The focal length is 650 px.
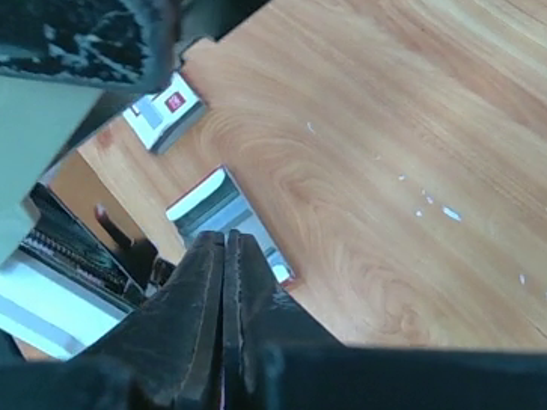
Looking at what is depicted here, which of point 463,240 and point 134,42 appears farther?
point 463,240

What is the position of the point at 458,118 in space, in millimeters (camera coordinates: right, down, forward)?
(81, -39, 291)

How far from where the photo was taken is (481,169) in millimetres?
282

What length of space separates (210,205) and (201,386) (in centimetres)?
25.4

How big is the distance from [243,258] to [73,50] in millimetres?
66

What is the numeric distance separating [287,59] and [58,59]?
276 mm

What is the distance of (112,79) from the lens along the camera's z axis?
6.6 cm

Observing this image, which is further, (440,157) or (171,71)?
(440,157)

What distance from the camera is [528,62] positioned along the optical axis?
0.285m

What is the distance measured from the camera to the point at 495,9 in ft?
0.972

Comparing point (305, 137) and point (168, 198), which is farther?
point (168, 198)

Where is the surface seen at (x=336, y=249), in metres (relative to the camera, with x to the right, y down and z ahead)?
(0.028, 0.020, 0.298)

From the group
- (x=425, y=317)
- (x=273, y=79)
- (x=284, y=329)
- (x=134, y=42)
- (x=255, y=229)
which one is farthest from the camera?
(x=273, y=79)

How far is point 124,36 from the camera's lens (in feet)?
0.200

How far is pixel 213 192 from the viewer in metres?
0.317

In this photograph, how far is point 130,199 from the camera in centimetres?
35.0

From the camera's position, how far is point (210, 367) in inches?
3.16

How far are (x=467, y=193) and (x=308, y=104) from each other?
0.088 m

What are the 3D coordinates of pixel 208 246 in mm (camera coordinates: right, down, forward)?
(-14, 8, 135)

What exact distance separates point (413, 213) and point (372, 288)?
0.122 feet

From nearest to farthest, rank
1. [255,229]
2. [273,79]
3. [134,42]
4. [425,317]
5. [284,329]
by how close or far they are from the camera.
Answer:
[134,42] → [284,329] → [425,317] → [255,229] → [273,79]

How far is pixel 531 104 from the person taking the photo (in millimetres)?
280

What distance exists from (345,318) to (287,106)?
10.9cm
